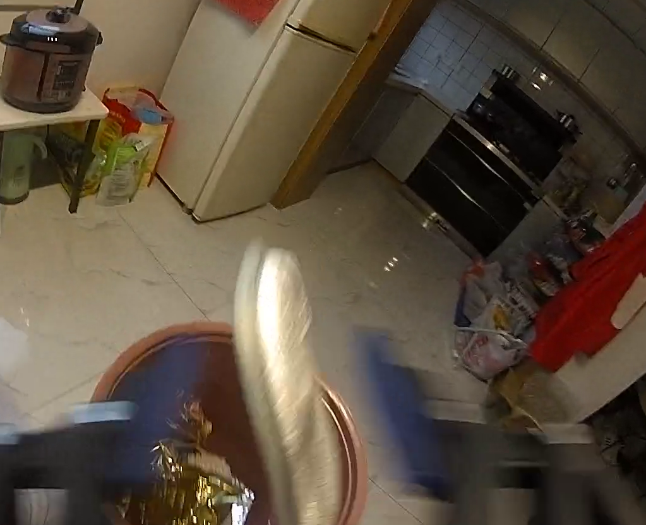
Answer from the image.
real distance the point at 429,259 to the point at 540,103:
6 feet
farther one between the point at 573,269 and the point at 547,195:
the point at 547,195
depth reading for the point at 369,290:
6 feet
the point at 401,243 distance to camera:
8 feet
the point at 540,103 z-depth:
9 feet
